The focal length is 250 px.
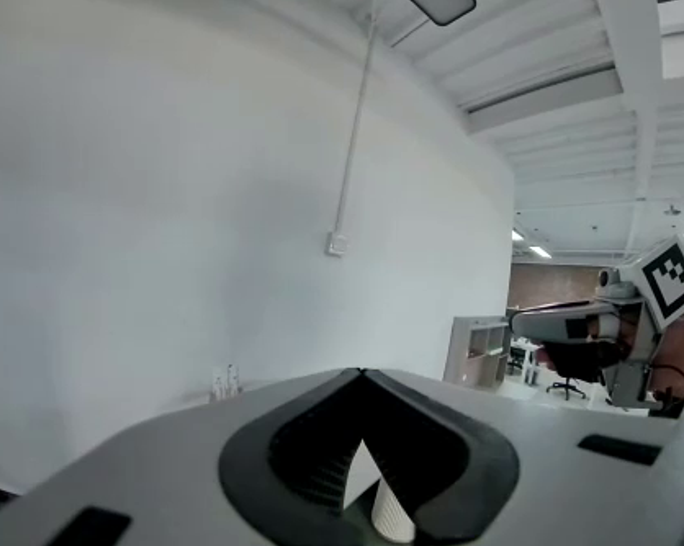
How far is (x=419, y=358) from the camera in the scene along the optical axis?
139.8cm

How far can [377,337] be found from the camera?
47.40 inches

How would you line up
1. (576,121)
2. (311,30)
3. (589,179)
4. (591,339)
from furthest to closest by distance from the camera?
(589,179) > (576,121) > (311,30) > (591,339)

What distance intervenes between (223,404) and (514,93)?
6.651ft

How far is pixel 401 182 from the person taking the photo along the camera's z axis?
1202mm

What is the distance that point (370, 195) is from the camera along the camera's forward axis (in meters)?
1.108

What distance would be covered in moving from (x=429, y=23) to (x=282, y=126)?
0.999 metres

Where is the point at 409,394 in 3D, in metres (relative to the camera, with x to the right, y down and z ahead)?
(0.025, 0.046, 0.086)

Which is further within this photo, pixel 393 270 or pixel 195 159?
pixel 393 270

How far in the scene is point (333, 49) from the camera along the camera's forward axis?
0.902 metres

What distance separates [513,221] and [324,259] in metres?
2.031

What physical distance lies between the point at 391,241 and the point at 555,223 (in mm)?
3811

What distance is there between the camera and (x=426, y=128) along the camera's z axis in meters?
1.274

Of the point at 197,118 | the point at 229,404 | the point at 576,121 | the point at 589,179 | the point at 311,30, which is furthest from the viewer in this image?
the point at 589,179

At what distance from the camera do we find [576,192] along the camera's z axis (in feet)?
6.752

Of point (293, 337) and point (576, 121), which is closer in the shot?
point (293, 337)

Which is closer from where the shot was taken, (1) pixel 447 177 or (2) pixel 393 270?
(2) pixel 393 270

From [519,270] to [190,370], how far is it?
6432mm

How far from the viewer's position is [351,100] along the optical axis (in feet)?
3.255

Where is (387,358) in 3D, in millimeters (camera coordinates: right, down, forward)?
(228, 453, 1252)

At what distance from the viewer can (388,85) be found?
43.21 inches

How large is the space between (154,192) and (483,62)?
1.766 meters

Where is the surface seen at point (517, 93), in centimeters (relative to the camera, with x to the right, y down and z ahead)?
(115.9, -118.8, 115.2)
